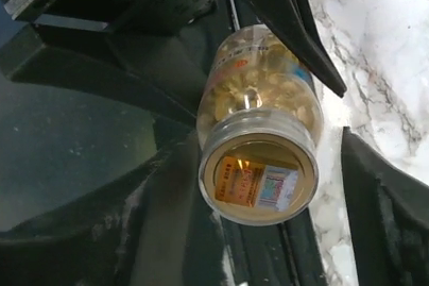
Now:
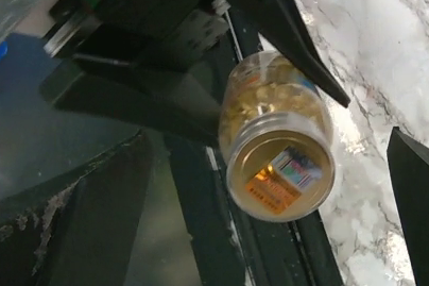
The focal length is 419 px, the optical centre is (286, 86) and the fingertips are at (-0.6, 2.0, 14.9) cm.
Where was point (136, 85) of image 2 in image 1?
[109, 58]
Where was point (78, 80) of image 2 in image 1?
[38, 52]
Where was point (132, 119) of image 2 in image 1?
[104, 93]
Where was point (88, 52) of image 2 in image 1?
[59, 13]
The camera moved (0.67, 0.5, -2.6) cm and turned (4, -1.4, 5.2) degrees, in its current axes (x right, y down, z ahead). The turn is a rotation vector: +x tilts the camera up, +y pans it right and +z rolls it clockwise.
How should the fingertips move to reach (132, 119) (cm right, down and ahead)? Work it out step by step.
Same point in image 1: (104, 93)
Lens distortion: small
With the camera's turn undone = (104, 93) rotated by (-4, 1.4, -5.2) degrees = (118, 138)
Shift in y = 138 - 119 = 19 px
Pixels from centre = 138 - 86 = 52 px
Depth = (focal length * move down - pixels from centre * move ahead) / shift = (419 * 0.5 - 52 * (-2.6)) / 19 = (209.5 - (-135.2)) / 19 = 344.7 / 19 = 18.1 cm
Right of the camera = (x - centre x) * depth / focal length = (132 - 286) * 18.1 / 419 = -6.7 cm
Down from the camera = (y - centre y) * depth / focal length = (119 - 86) * 18.1 / 419 = 1.4 cm
Offset = (right, down, depth) - fingertips = (-6.7, 1.4, 18.1) - (-0.6, 2.0, 14.9) = (-6.1, -0.6, 3.2) cm
Would closing now pinch that exact spot? no
